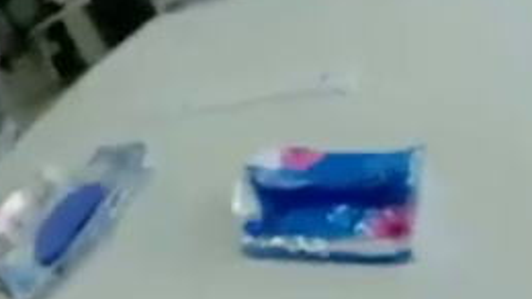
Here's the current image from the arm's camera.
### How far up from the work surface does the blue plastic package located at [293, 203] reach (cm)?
It stands 3.3 centimeters high.

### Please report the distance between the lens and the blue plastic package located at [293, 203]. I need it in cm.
The blue plastic package located at [293, 203] sits about 31.9 centimeters away.

